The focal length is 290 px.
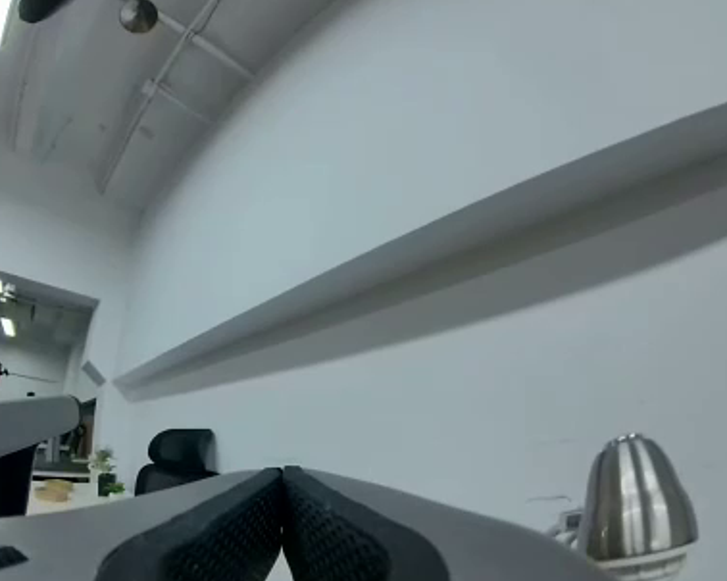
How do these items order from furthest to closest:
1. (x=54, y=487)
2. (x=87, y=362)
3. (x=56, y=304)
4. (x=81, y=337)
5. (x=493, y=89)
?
(x=81, y=337) > (x=56, y=304) > (x=87, y=362) > (x=54, y=487) > (x=493, y=89)

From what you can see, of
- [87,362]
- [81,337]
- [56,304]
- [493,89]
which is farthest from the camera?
[81,337]

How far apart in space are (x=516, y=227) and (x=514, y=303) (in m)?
0.153

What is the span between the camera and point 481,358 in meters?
0.582

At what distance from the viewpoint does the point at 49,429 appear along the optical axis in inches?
3.40

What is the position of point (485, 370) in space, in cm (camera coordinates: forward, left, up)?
(57.0, -24.6, -15.1)

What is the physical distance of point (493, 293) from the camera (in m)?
0.616

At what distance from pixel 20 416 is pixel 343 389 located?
2.253 ft

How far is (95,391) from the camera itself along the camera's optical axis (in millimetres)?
2047

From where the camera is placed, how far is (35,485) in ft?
2.207

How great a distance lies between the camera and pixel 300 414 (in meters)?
0.759

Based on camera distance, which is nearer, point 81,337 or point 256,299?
point 256,299

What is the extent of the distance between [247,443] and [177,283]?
0.807 m

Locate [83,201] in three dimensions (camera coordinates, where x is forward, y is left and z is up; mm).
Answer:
(1776, 2372, 899)

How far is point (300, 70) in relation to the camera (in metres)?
1.155

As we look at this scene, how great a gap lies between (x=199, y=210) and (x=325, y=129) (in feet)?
2.683

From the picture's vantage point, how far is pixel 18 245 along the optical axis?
1.220 metres

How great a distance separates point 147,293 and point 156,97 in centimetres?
133.6

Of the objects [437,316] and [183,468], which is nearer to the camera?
[437,316]

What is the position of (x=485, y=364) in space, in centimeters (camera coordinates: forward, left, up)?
(57.3, -24.6, -14.0)

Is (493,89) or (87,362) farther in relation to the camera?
(87,362)

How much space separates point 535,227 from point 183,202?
5.591ft

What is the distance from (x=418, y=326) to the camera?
67.9 cm
